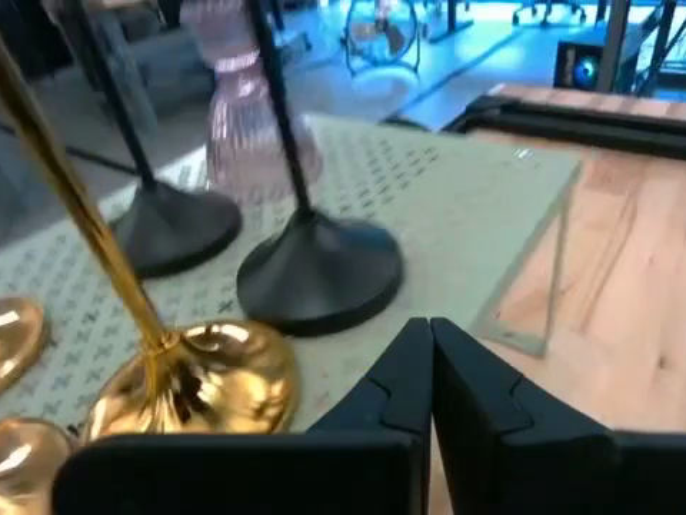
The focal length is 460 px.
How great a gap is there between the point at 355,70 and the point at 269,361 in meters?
4.24

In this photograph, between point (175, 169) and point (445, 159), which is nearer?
point (445, 159)

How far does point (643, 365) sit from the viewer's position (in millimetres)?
309

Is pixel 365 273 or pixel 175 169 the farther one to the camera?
pixel 175 169

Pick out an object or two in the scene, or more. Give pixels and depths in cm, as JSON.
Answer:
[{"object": "tall gold holder", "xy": [200, 386], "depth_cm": 14.7}]

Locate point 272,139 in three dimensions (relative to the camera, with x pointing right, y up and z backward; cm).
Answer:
(-3.8, 6.4, -25.9)

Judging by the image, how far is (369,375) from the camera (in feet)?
0.25

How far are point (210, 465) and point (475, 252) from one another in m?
0.18

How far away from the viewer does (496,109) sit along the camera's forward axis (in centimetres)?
67.9

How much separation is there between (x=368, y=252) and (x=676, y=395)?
25.2 centimetres

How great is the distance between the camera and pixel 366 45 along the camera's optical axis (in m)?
4.24

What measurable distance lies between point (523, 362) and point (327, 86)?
3.86 m

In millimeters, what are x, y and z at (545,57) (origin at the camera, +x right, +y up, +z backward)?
(1621, 1601, -3565)

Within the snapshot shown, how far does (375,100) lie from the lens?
3.46m

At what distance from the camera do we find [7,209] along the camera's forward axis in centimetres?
267.3

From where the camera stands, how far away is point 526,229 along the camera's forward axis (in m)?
0.20

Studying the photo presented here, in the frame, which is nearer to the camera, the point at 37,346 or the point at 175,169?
the point at 37,346

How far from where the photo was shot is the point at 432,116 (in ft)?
9.99
